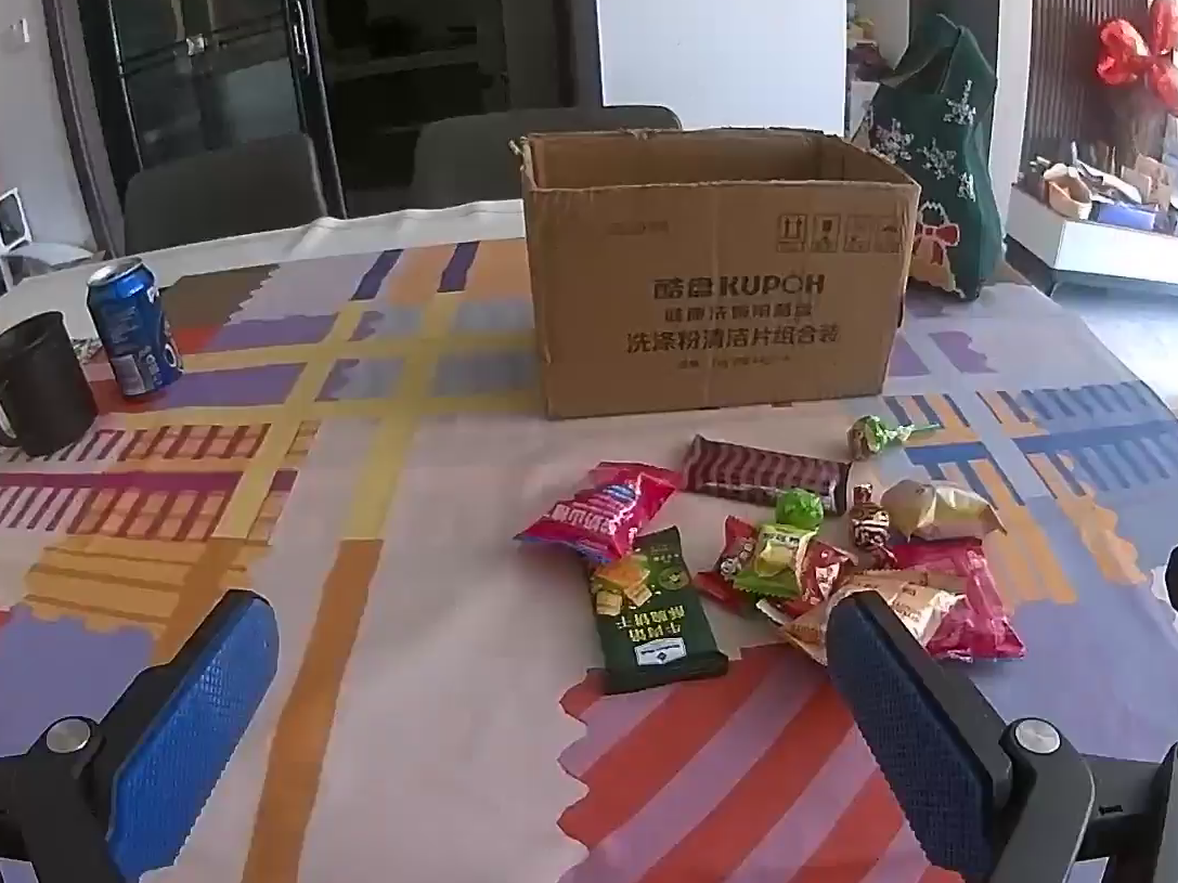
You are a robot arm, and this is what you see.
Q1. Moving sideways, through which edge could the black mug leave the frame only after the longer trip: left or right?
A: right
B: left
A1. A: right

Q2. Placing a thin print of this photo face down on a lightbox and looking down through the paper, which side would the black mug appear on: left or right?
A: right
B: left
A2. A: right

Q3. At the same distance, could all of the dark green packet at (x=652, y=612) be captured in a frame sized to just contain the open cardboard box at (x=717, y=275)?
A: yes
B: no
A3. A: yes

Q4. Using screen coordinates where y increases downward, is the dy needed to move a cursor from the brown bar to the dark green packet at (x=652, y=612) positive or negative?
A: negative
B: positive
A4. B: positive

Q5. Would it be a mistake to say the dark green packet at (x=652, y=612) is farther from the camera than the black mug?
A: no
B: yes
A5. B: yes

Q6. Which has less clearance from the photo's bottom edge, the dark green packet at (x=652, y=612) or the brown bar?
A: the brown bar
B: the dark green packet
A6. B: the dark green packet

